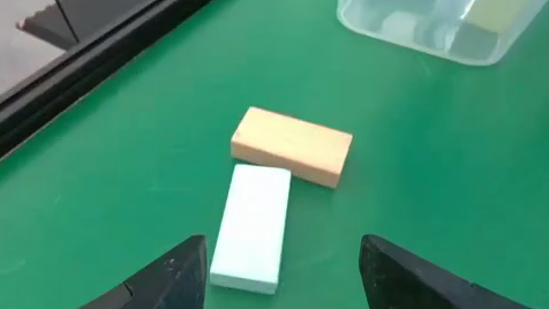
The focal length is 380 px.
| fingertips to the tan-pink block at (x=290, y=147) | 100 mm |
